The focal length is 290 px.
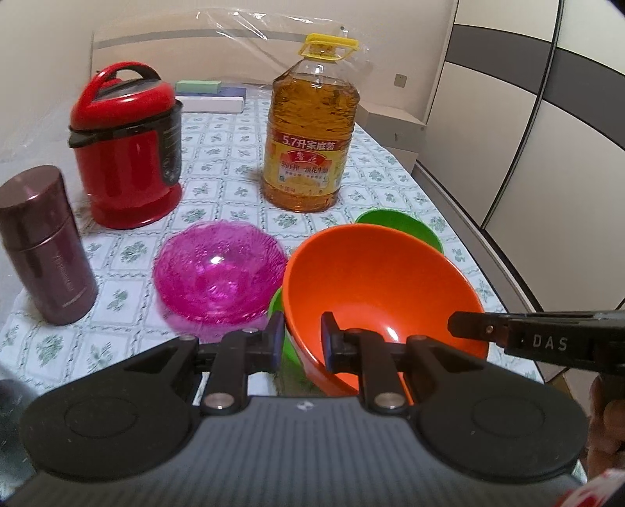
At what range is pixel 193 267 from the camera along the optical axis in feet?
1.31

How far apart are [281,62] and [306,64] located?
1267 mm

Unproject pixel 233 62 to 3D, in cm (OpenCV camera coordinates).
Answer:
(-41.9, -107.5, 142.0)

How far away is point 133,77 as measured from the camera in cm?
130.8

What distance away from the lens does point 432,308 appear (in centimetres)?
21.1

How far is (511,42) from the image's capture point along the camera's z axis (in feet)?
3.14

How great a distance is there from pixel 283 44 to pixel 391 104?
86.5 cm

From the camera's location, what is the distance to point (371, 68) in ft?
5.32

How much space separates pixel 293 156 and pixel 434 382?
496 millimetres

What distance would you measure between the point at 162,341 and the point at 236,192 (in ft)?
1.20

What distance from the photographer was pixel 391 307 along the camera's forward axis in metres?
0.23

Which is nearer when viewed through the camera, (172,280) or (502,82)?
(172,280)

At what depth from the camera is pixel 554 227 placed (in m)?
0.94

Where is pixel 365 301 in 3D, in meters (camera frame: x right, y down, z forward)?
(0.050, 0.045, 0.231)

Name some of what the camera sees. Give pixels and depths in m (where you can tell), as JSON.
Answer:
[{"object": "pink glass bowl", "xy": [219, 273]}, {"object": "brown flask", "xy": [42, 245]}, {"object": "red cooker", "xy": [129, 155], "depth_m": 0.387}, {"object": "orange bowl", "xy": [381, 288], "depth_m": 0.231}]

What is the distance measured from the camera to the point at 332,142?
1.654 ft

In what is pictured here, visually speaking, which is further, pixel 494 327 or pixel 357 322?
pixel 357 322

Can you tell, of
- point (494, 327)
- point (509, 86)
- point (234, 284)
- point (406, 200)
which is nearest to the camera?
point (494, 327)
